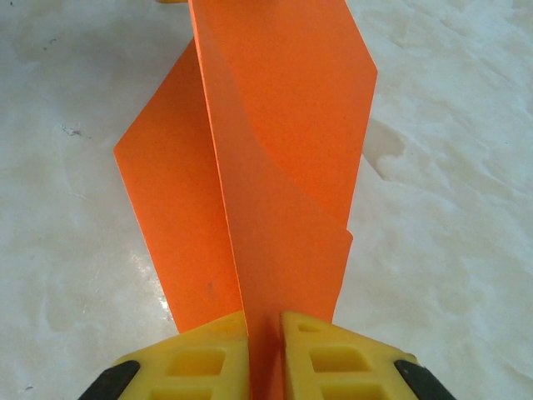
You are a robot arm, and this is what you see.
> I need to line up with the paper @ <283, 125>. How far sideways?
0.3 in right
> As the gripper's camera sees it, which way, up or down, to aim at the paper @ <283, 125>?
Up
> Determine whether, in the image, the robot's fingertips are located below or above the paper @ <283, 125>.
Below
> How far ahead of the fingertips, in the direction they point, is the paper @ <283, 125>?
About 3.0 in
